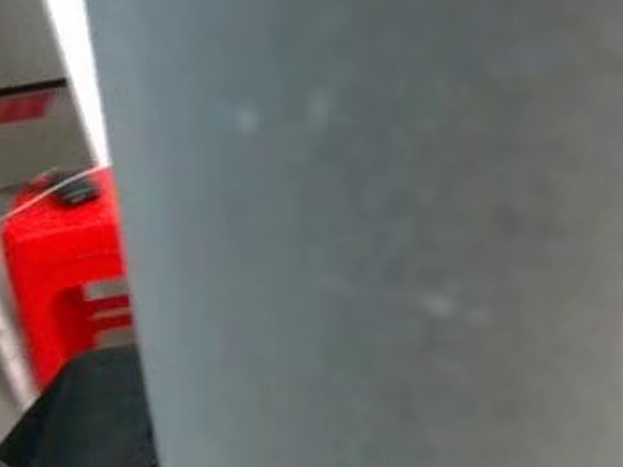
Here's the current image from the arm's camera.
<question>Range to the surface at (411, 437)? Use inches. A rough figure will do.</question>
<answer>Roughly 2 inches from the viewpoint.</answer>
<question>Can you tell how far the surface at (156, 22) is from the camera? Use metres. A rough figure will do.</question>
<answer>0.05 metres or so.</answer>
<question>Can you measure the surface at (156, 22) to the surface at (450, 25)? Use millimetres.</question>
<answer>Estimated: 19 millimetres.</answer>
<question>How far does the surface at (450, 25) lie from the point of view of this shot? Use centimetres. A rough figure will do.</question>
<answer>Approximately 4 centimetres.</answer>
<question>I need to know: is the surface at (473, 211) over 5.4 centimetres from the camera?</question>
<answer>No</answer>
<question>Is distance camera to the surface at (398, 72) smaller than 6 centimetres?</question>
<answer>Yes</answer>
